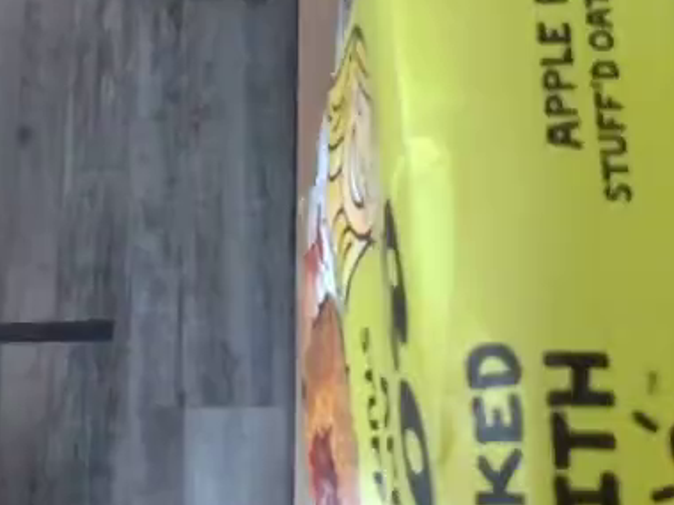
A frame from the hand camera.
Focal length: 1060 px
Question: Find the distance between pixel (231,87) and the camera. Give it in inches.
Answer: 42.2 in

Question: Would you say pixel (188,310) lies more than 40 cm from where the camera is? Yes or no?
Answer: yes

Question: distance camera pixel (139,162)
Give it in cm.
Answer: 104.4 cm

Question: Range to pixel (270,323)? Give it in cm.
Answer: 101.9 cm

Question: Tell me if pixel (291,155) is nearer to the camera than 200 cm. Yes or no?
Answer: yes

